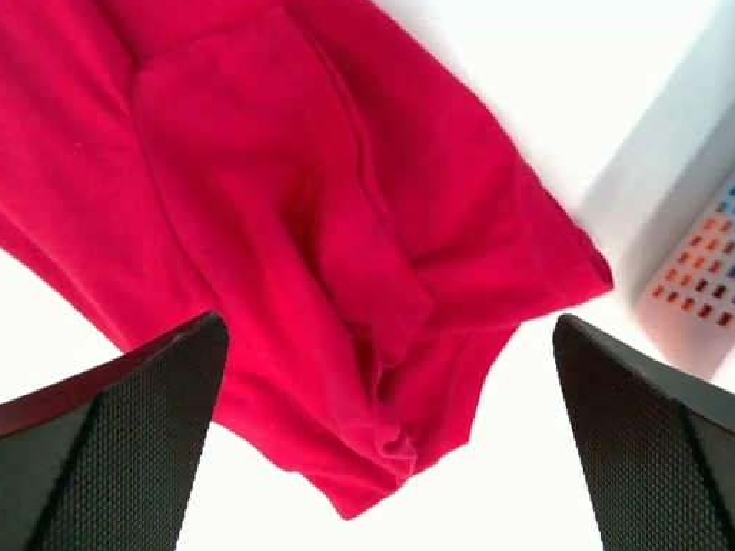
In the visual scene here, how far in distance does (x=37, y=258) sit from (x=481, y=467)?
246 millimetres

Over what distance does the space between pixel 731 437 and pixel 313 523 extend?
0.901 ft

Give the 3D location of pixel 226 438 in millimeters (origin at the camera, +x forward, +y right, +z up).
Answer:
(284, -70, -81)

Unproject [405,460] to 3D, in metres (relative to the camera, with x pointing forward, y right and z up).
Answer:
(0.266, 0.018, -0.087)

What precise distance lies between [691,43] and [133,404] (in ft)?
0.960

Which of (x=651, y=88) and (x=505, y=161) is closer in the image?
(x=505, y=161)

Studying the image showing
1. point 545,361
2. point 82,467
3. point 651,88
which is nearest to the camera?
point 82,467

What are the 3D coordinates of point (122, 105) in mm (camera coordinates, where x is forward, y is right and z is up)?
(216, -94, 65)

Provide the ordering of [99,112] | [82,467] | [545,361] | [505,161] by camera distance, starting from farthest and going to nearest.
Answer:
[545,361] > [505,161] > [99,112] > [82,467]

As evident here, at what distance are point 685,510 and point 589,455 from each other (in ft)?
0.133

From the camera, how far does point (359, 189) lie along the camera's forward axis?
0.797ft

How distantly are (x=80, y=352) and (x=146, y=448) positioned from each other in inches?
7.00

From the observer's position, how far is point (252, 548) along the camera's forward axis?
30.7 cm

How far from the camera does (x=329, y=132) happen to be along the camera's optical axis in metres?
0.236

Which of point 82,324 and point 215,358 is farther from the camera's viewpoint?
point 82,324

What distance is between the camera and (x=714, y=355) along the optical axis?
0.217 meters

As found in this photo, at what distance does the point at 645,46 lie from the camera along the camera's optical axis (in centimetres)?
26.0

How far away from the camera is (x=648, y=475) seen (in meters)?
0.091

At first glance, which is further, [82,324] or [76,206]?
[82,324]

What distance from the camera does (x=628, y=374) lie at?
99mm

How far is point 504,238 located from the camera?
0.247 meters

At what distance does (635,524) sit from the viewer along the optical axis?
0.097m

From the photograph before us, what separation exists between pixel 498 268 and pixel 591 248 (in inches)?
1.95
